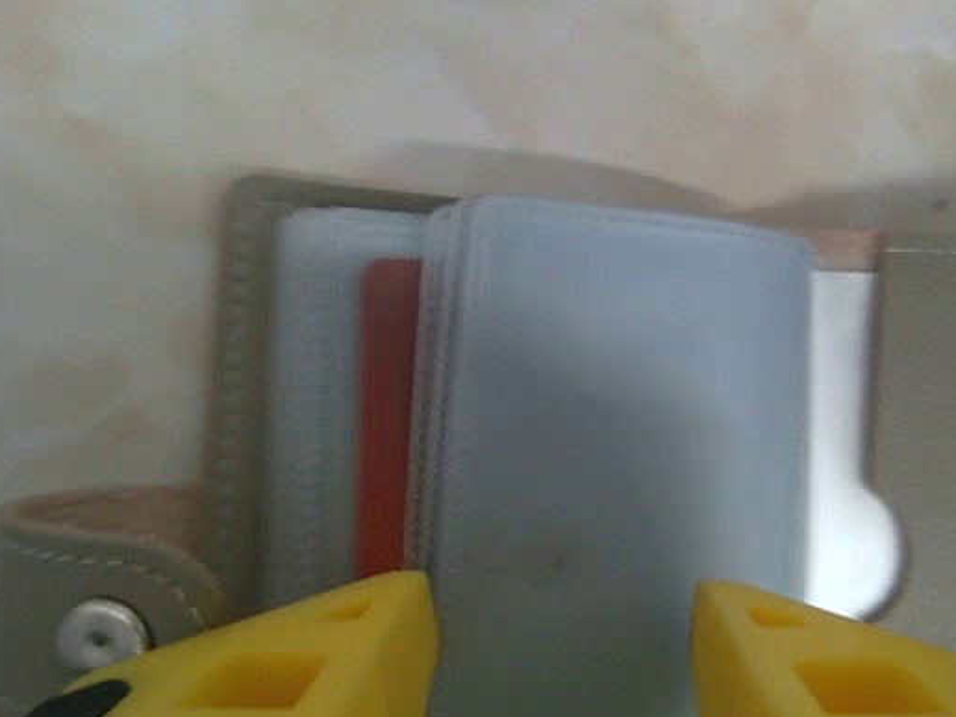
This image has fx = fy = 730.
1. Reading the scene left to right like a line of text, which comes first, the snap or the red credit card at (386, 415)?
a) the red credit card b) the snap
b
2. To reach the snap from the image centre, should the gripper move away from or towards the image's right edge?
a) away from b) towards
a
3. Looking from the bottom of the picture upward, is the red credit card at (386, 415) seen earlier than the snap?
a) yes b) no
b
